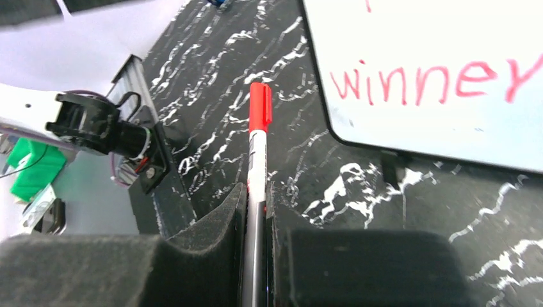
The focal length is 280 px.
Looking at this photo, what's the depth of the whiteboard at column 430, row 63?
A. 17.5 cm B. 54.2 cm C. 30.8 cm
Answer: A
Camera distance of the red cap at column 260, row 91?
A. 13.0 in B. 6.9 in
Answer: B
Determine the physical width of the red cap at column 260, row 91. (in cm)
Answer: 1.4 cm.
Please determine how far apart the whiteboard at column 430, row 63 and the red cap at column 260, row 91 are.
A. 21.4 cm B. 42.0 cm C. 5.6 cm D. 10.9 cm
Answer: D
